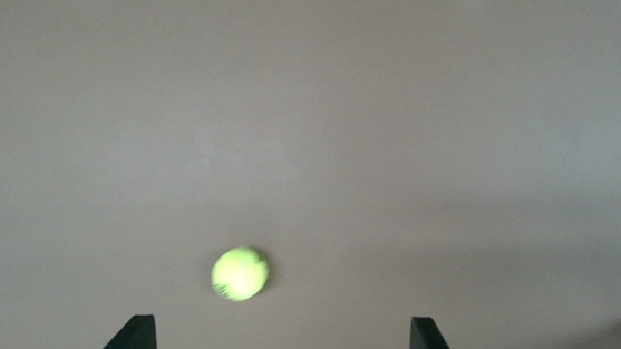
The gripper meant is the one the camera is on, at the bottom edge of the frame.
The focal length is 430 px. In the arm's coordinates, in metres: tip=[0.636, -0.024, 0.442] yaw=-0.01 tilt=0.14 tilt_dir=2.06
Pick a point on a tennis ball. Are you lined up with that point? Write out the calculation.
Tennis ball: pixel (241, 271)
Going straight down, the gripper lands at: (326, 234)
Offset right in the picture ~ -0.109 m
Offset up in the picture ~ -0.040 m
Picture right, in the arm's axes = (cos(yaw), sin(yaw)) = (cos(-0.01), sin(-0.01)) = (1.000, -0.010)
Picture up, in the arm's axes = (-sin(yaw), cos(yaw)) = (0.010, 1.000)
Move = offset right * picture right + offset up * picture up = -0.109 * (1.000, -0.010) + (-0.040) * (0.010, 1.000) = (-0.109, -0.039) m
Goal = tip + move = (0.636, -0.024) + (-0.109, -0.039) = (0.527, -0.063) m
Length of the move = sqrt((-0.109)**2 + (-0.039)**2) = 0.116 m
Lined up (within 0.02 m)? 0.116 >= 0.02, so no
